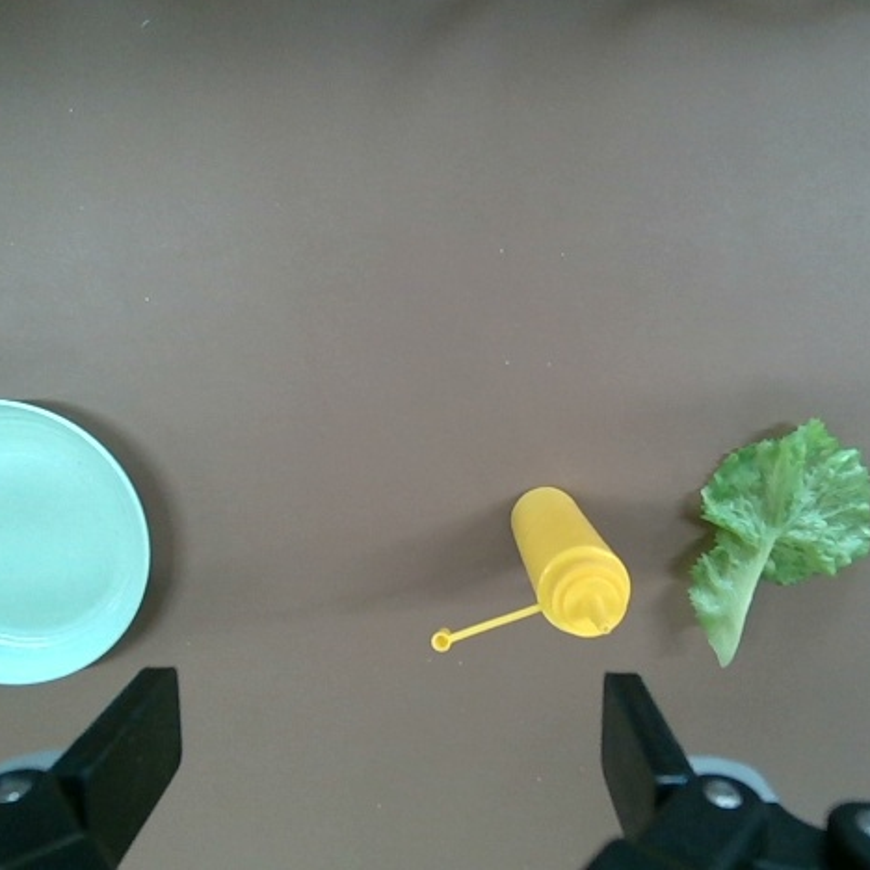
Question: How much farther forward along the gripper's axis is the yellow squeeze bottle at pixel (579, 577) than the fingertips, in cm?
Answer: roughly 19.5 cm

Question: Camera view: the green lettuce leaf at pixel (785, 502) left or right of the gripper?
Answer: right

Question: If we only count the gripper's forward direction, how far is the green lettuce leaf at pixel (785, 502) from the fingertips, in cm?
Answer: roughly 32.1 cm

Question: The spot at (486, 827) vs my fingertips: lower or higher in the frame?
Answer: lower

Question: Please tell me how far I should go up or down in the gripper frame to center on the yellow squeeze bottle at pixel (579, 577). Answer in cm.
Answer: down by 3.8 cm

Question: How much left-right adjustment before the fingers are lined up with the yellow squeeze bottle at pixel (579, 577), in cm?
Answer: right by 8.0 cm

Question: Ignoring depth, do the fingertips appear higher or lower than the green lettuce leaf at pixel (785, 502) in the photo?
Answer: lower

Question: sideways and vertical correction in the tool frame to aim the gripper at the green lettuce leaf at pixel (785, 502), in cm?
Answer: right by 24.6 cm / down by 2.9 cm

